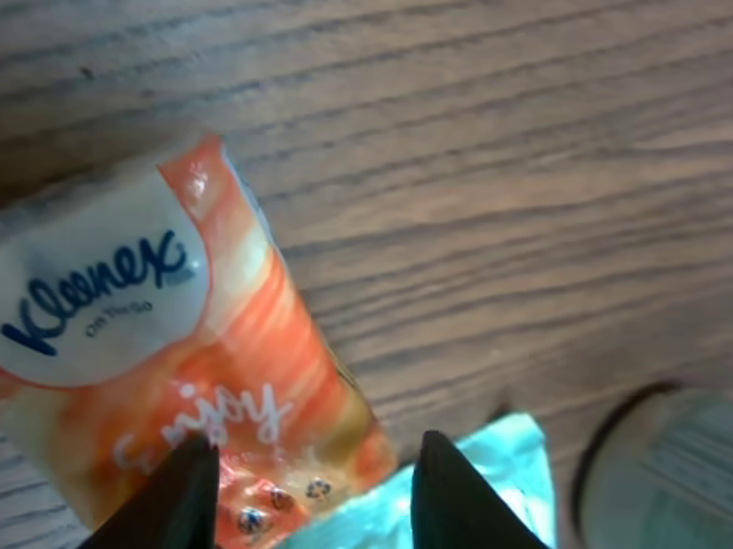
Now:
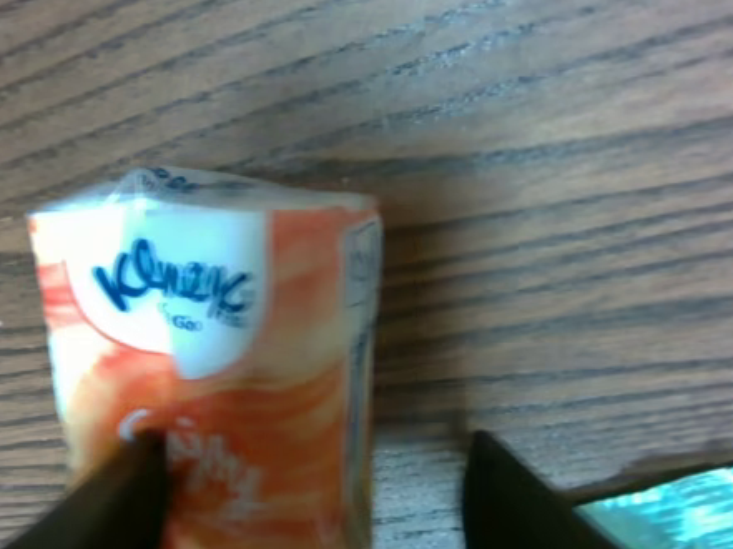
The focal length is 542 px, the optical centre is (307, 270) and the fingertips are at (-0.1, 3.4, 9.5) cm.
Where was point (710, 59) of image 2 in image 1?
[404, 186]
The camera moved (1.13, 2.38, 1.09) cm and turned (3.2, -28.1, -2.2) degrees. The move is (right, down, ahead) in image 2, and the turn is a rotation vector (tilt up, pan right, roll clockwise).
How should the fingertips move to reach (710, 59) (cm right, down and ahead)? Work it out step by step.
In image 1: (404, 186)
Lens distortion: small
With the camera's turn undone = (404, 186) rotated by (-3.2, 28.1, 2.2) degrees = (736, 211)
Disparity in y = 211 − 59 = 152 px
Pixels from centre = 211 − 270 = -59 px
Depth = (focal length × move down − pixels from centre × move ahead) / disparity = (542 × 2.38 − (-59) × 1.09) / 152 = (1289.96 − (-64.31)) / 152 = 1354.27 / 152 = 8.9 cm
Right of the camera = (x − centre x) × depth / focal length = (710 − 307) × 8.9 / 542 = 6.6 cm
Down from the camera = (y − centre y) × depth / focal length = (59 − 270) × 8.9 / 542 = -3.5 cm
Offset = (right, down, depth) − fingertips = (6.6, -3.5, 8.9) − (-0.1, 3.4, 9.5) = (6.7, -6.9, -0.6) cm
If I closed now, would that point be between the fingertips? no
